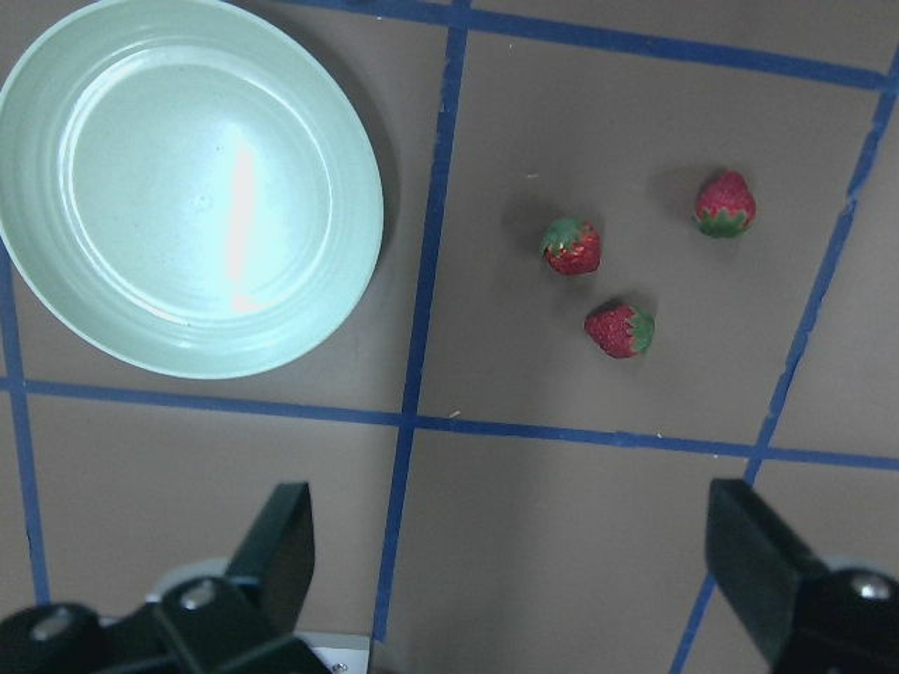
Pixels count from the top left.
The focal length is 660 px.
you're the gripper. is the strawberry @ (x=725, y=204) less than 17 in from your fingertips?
yes
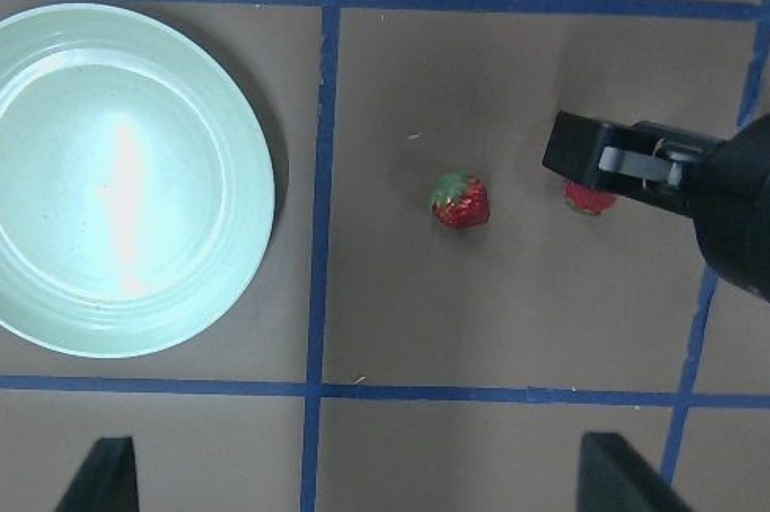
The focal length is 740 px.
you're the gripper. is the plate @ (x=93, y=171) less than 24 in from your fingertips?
yes
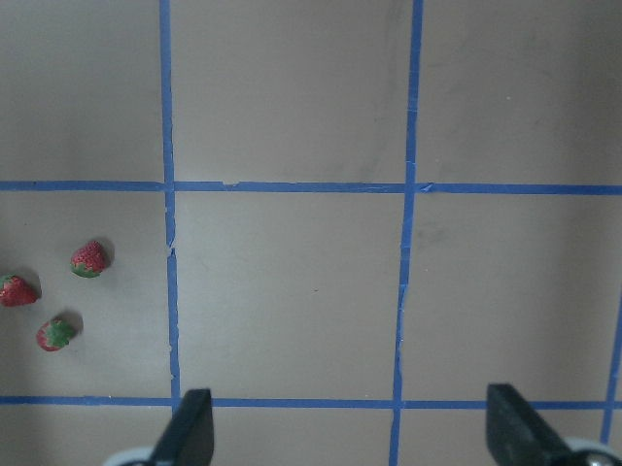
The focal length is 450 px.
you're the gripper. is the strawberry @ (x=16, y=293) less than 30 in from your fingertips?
yes
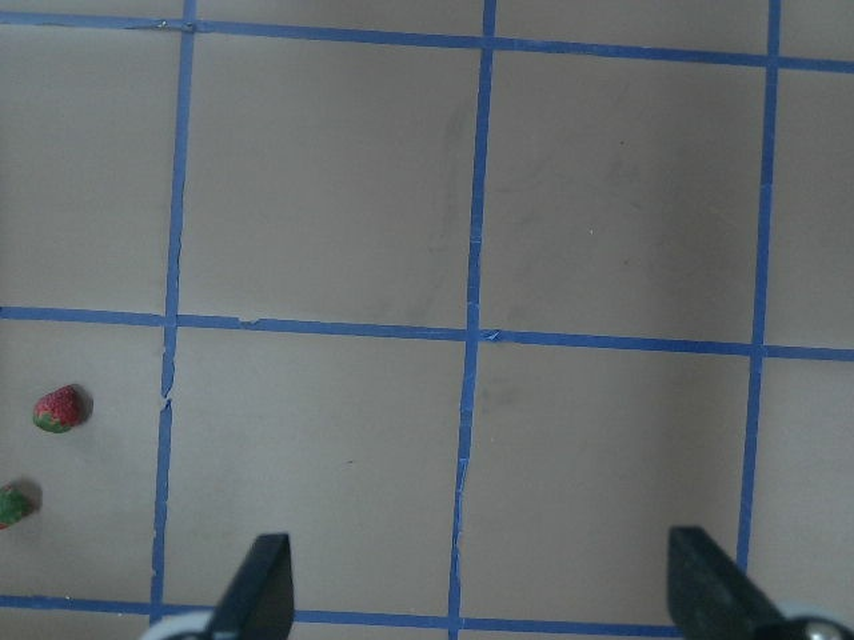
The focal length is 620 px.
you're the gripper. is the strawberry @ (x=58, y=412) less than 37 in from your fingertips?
yes
